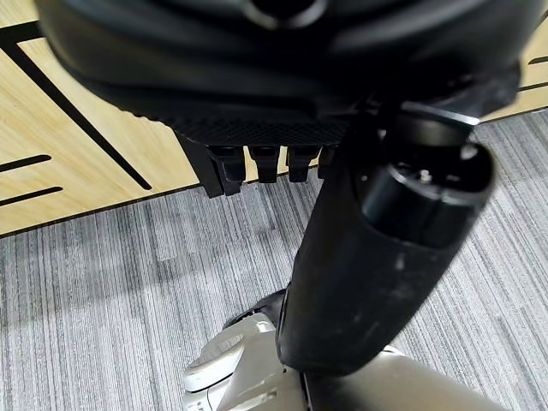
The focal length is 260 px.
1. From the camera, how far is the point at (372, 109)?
5.6 cm
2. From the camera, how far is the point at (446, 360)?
67.0 cm
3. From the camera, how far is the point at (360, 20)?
4.1 cm
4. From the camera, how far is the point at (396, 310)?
6.4 cm
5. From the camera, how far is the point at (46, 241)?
69.3 cm
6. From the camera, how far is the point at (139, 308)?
65.9 cm
